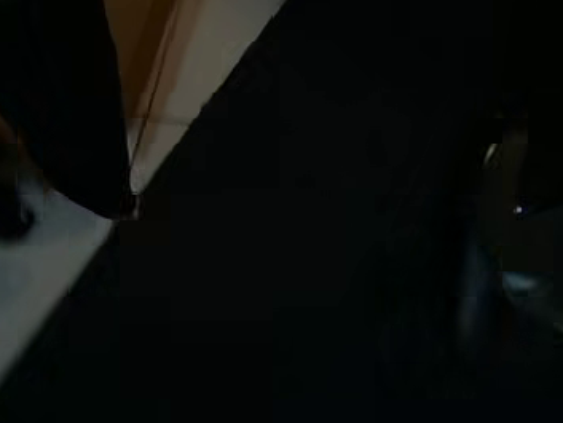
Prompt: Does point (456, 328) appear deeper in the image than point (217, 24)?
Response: nope

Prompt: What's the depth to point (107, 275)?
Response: 64.7 centimetres

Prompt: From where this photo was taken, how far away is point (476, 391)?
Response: 56.4 centimetres

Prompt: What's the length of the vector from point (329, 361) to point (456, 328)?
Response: 12.3 centimetres

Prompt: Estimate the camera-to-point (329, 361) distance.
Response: 59.1 centimetres

